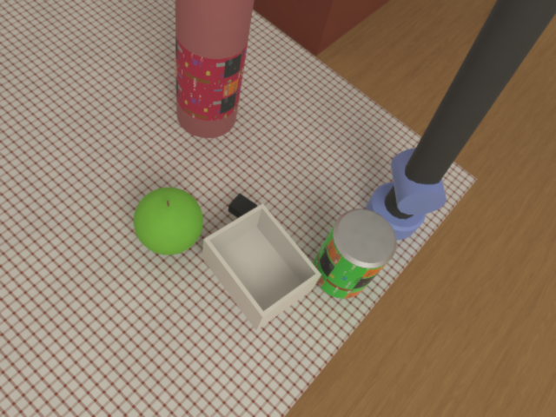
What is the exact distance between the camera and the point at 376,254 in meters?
0.555

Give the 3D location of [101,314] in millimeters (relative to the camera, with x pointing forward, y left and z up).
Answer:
(583, 203, -122)

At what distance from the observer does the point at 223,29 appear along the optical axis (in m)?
0.557

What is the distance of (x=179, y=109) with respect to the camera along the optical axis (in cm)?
70.4

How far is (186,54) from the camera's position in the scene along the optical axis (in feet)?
1.971

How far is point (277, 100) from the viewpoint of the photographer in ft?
2.571

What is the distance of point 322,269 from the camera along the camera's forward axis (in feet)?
2.004

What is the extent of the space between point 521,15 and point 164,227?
402 mm

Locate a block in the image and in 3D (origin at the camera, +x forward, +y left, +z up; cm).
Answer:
[241, 206], at (66.2, 4.8, 0.3)

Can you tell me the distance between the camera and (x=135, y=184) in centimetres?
67.1

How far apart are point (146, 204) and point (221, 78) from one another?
0.181 m

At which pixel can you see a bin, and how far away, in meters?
(259, 265), 0.642 meters

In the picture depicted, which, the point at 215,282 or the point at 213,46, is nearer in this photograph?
the point at 213,46

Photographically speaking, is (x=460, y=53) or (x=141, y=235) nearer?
(x=141, y=235)

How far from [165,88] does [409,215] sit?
1.316 feet

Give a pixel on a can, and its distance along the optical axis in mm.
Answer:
(354,253), 551 mm

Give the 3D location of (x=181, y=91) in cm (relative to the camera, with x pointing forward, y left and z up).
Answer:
(66.7, 12.8, 15.4)

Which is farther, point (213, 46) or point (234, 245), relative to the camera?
point (234, 245)

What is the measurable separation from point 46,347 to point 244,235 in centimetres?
26.2

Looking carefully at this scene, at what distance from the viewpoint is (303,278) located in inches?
24.74
